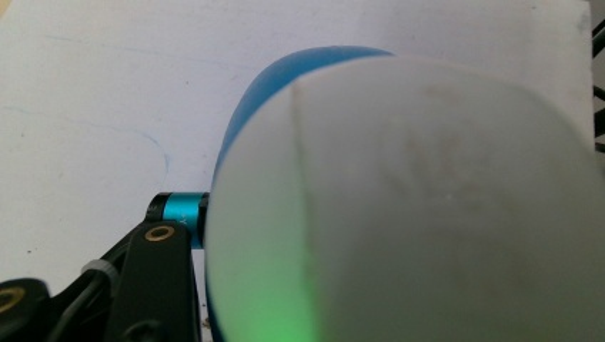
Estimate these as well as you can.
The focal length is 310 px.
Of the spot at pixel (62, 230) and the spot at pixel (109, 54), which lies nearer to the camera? The spot at pixel (62, 230).
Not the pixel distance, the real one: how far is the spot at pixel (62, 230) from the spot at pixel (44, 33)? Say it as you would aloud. One hundred eighty millimetres.
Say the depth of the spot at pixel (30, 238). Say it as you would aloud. Two hundred twenty millimetres.
